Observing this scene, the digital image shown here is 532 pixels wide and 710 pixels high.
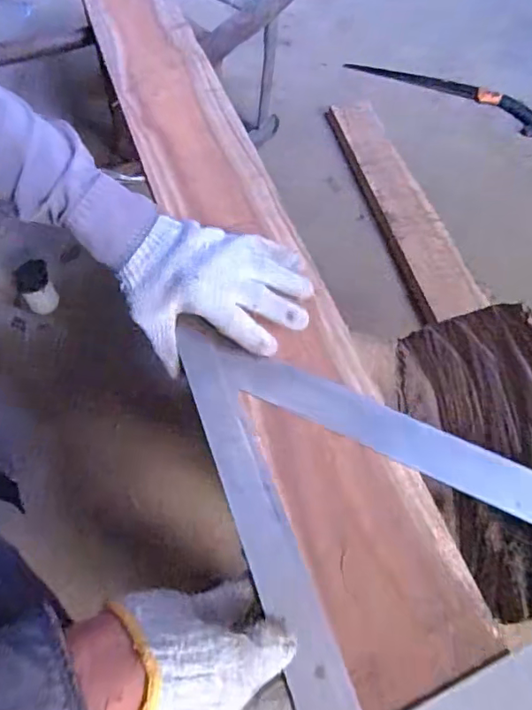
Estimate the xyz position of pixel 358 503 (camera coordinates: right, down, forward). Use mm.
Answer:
(72, 108, 429)

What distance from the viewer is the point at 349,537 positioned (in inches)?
16.47

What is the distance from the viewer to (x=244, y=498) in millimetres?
420

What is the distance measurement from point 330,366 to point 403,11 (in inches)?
58.31

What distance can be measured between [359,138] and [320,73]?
307mm

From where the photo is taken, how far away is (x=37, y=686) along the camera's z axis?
0.279 m

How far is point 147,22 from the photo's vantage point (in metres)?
0.665

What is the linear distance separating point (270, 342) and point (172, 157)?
0.886 ft

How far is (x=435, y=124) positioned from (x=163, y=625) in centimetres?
129.9

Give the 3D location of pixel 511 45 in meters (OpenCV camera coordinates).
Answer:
(0.768, -0.981, 1.424)

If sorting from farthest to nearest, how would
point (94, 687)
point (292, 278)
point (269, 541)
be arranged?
point (292, 278) > point (269, 541) > point (94, 687)

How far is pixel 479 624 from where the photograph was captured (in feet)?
1.333

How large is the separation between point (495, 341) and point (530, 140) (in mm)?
917

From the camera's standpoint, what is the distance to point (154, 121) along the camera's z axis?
1.865 feet

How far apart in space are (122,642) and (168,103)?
563mm

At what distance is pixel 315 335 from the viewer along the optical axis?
0.475m

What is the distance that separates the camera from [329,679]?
0.381m

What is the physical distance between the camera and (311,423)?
44.9cm

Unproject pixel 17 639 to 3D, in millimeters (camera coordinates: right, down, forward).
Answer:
(-132, 142, 292)

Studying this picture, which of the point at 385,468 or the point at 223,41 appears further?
the point at 223,41

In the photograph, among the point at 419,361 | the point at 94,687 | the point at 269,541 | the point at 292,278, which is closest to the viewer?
the point at 94,687

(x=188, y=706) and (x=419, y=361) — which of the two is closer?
(x=188, y=706)

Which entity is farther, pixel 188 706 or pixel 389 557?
pixel 389 557
